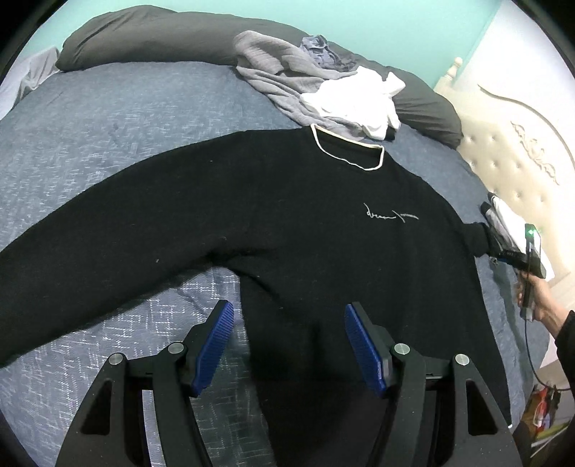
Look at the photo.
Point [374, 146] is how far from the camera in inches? 15.6 in
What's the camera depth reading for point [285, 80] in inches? 16.6 in
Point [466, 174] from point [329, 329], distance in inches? 41.1 in
